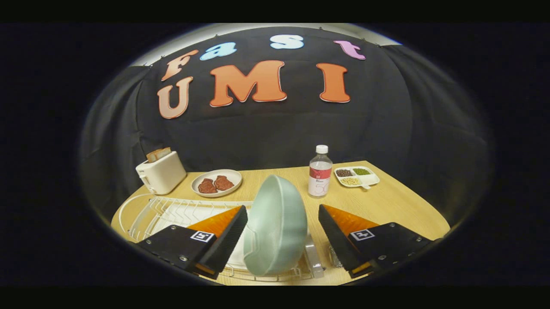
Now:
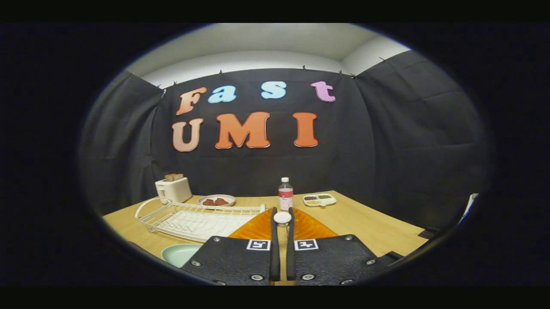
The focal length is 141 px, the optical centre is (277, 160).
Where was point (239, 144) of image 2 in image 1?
[242, 98]
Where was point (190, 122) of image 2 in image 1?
[178, 83]
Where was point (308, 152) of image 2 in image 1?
[338, 109]
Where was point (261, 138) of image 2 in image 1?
[274, 89]
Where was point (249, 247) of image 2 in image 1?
on the gripper
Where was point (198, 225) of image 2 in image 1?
hidden
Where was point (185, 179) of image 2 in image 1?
[174, 154]
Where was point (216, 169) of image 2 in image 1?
[214, 136]
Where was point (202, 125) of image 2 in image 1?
[191, 83]
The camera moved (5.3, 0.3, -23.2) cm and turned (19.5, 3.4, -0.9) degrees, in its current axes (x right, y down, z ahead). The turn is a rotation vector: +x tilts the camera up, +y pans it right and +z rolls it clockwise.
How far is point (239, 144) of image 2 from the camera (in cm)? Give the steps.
Same point in image 1: (242, 98)
Lens distortion: too large to triangulate
Estimated depth: about 82.8 cm
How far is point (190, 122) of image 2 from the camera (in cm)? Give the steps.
Same point in image 1: (178, 83)
Lens distortion: too large to triangulate
Estimated depth: about 81.5 cm
